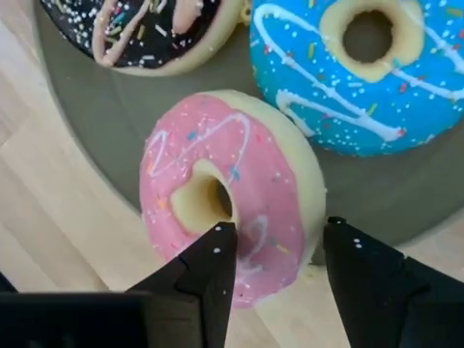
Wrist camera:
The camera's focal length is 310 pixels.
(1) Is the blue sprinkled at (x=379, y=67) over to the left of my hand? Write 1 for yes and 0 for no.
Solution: 0
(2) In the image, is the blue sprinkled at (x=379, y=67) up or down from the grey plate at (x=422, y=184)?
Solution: Up
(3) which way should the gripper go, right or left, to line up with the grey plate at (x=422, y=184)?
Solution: Right
